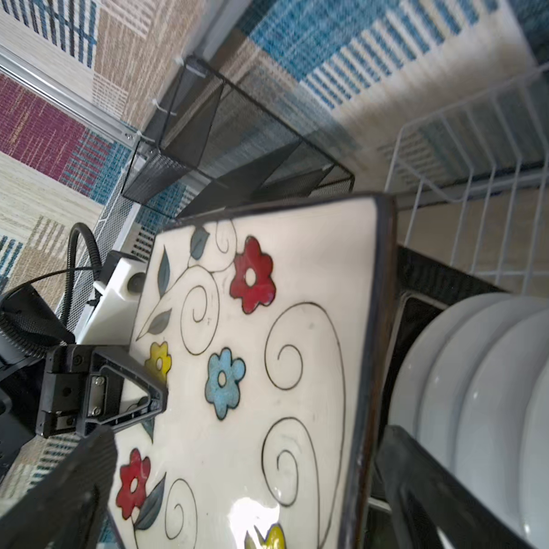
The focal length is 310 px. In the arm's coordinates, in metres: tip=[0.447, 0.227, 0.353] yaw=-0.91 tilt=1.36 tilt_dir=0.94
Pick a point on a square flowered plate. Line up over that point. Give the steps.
Square flowered plate: at (264, 319)
Where the gripper would land: (344, 471)
Offset right in the image ~ -0.021 m
Offset up in the image ~ 0.067 m
Image right, in the arm's axes = (cos(yaw), sin(yaw)) = (cos(-0.91), sin(-0.91)) = (0.614, -0.790)
Image up, in the arm's axes = (-sin(yaw), cos(yaw)) = (0.790, 0.614)
Move = offset right * image right + offset up * image up = -0.021 * (0.614, -0.790) + 0.067 * (0.790, 0.614) = (0.040, 0.058) m
New position = tip + move = (0.447, 0.227) + (0.040, 0.058) = (0.487, 0.285) m
Length of the move = sqrt(0.040**2 + 0.058**2) = 0.070 m
Lined up to begin with (within 0.02 m)? 0.070 >= 0.02, so no
